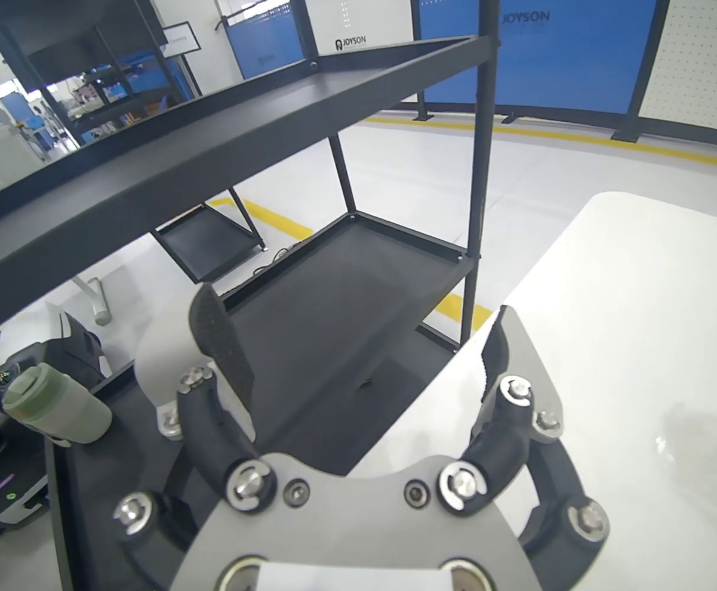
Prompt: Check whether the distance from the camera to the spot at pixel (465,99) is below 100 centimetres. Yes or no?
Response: no

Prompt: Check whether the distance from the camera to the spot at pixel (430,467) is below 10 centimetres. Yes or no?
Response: yes

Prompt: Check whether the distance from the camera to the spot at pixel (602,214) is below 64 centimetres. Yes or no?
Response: yes

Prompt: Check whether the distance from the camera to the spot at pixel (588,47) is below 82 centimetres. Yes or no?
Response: no

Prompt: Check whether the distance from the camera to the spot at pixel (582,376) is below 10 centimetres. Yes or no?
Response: no

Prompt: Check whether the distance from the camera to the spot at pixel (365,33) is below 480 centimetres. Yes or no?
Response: yes

